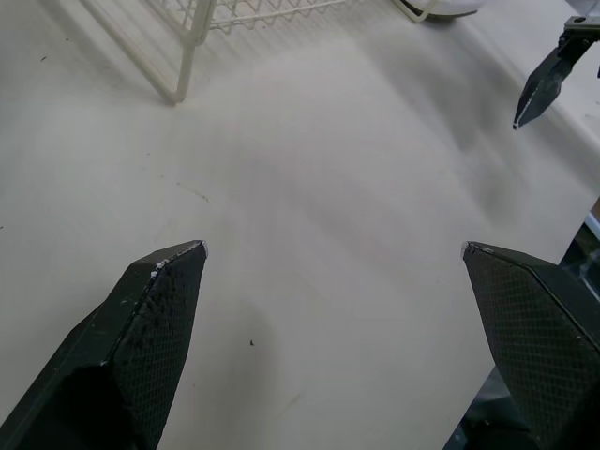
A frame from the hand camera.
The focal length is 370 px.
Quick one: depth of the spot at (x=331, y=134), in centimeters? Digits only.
19.3

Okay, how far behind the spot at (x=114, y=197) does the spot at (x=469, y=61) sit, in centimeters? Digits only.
18.4

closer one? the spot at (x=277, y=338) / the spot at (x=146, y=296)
spot at (x=146, y=296)

